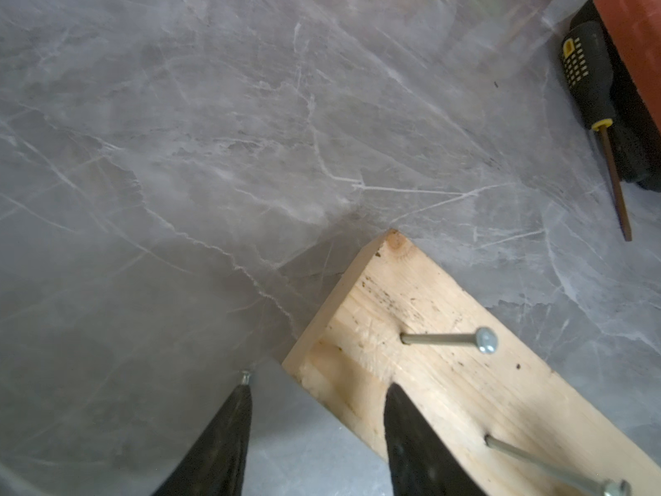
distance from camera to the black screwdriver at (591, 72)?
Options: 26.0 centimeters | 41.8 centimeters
26.0 centimeters
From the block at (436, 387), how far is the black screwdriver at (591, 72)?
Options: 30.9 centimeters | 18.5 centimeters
30.9 centimeters
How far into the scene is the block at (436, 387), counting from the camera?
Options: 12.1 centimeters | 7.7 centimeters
12.1 centimeters
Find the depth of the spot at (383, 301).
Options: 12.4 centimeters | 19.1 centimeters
12.4 centimeters
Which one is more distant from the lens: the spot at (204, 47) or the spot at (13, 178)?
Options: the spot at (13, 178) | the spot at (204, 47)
the spot at (204, 47)
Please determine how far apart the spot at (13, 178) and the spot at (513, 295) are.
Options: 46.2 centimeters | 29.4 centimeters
29.4 centimeters
